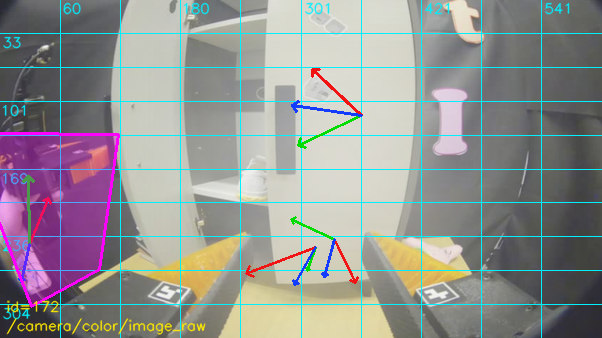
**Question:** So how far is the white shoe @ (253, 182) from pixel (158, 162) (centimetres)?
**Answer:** Approximately 21.3 centimetres.

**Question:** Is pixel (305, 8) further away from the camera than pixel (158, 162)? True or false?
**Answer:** False.

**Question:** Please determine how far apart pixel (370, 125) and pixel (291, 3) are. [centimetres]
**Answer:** 27.8 centimetres or so.

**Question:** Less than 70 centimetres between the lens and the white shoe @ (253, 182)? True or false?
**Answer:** True.

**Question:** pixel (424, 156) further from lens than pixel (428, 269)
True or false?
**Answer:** True.

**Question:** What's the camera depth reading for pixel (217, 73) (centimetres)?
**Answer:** The camera is 58.0 centimetres from pixel (217, 73).

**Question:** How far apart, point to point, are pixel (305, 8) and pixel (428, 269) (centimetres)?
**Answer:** Roughly 41.8 centimetres in a straight line.

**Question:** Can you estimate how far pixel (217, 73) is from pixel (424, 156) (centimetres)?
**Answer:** Estimated: 86.3 centimetres.

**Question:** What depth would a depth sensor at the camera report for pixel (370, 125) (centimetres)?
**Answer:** The depth is 35.6 centimetres.

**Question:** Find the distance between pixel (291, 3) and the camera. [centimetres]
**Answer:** Its depth is about 29.0 centimetres.

